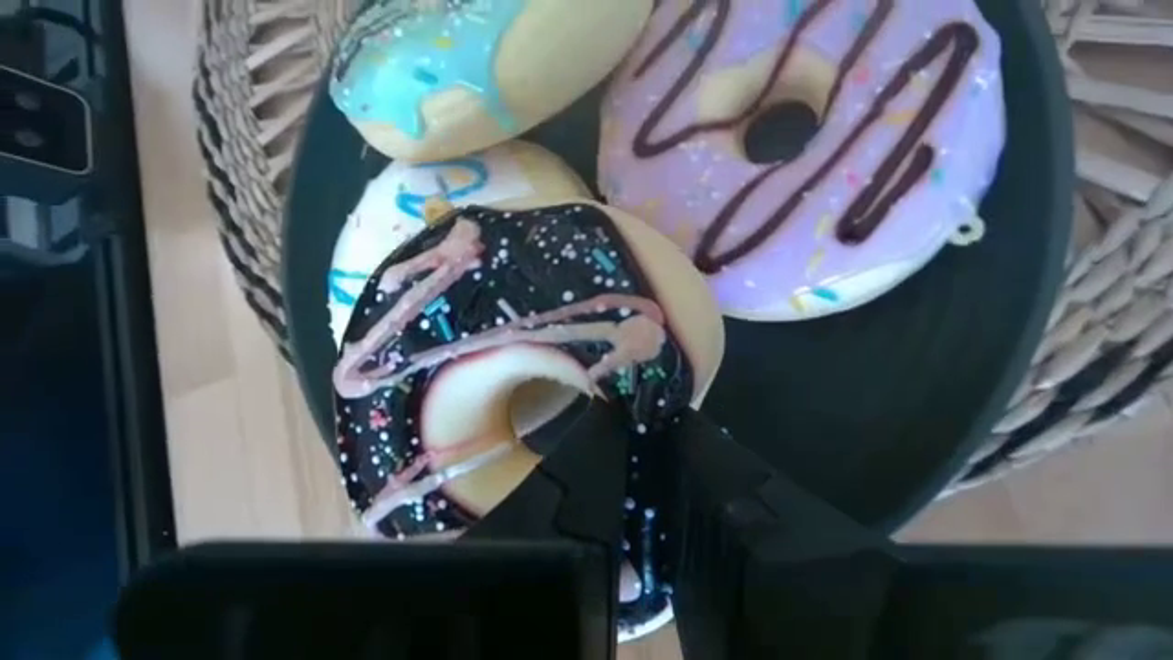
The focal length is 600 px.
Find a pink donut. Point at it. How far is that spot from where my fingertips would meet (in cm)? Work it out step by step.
Where the fingertips would meet: at (644, 433), depth ~ 10.9 cm
Pink donut: at (807, 129), depth ~ 12.1 cm
Ahead = object depth - fingertip depth = 12.1 - 10.9 = 1.2 cm
Right of the fingertips ~ 3.4 cm
Down from the fingertips ~ -6.0 cm
Total distance = sqrt(ahead**2 + right**2 + down**2) = sqrt(1.2**2 + 3.4**2 + (-6.0)**2) = 7.0 cm
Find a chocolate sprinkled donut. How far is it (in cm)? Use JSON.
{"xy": [495, 312], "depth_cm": 10.1}
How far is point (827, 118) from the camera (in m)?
0.119
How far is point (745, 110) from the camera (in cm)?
12.6
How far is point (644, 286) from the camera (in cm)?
9.9
